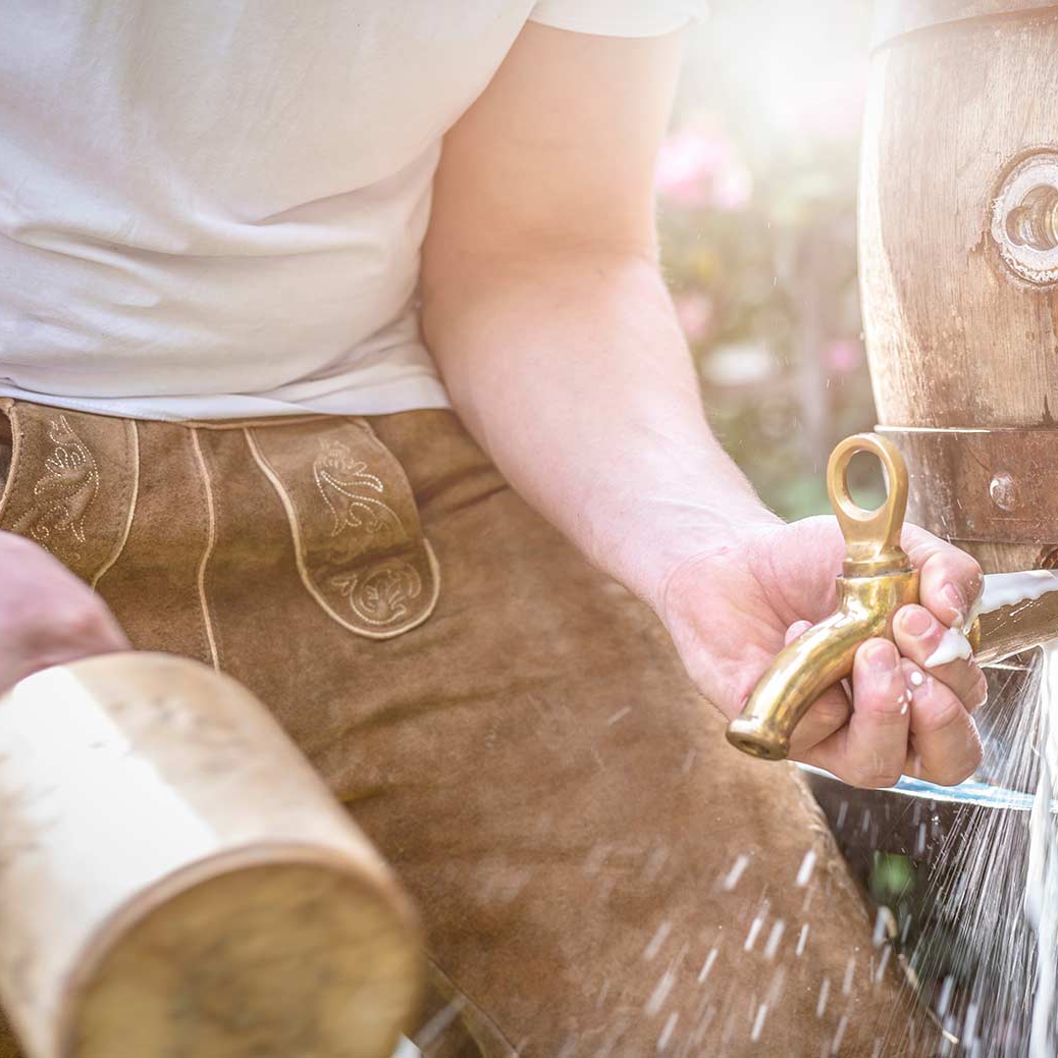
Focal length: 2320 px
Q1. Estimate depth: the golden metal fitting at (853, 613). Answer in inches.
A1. It's 34 in away.

